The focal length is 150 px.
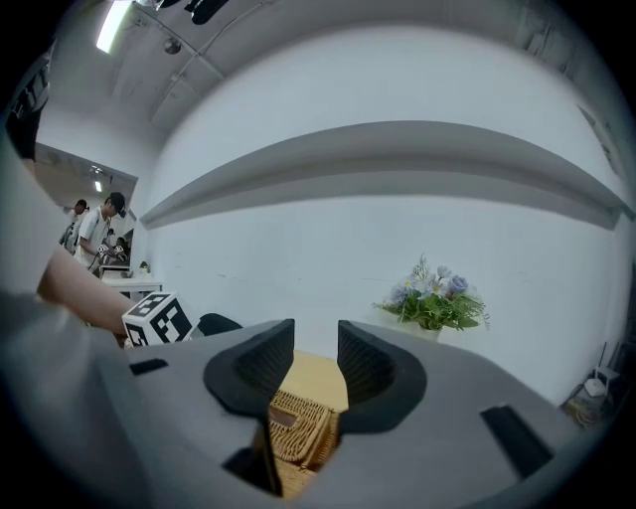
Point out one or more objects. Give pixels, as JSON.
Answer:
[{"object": "box", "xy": [297, 434]}]

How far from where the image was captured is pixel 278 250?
1.901 ft

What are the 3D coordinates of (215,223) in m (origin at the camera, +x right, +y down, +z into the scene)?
(-0.596, -0.159, 0.757)

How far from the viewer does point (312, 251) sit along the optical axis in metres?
0.529

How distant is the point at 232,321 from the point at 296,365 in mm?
363

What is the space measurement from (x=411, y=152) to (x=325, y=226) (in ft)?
1.333

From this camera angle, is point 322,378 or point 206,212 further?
point 206,212

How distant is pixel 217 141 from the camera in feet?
1.978

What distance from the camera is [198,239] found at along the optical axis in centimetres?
81.3

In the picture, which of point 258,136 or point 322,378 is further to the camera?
point 258,136

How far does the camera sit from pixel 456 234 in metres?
0.370

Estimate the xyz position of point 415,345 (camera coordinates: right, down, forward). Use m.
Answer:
(0.054, 0.053, 0.066)

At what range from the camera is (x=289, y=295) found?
54.1cm

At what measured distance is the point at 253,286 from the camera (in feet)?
1.982

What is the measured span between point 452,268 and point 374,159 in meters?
0.456

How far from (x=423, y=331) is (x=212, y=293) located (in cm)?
93.1

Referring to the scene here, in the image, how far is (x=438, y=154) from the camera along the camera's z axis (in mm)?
385

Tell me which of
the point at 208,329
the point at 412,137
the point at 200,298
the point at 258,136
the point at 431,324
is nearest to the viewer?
the point at 431,324
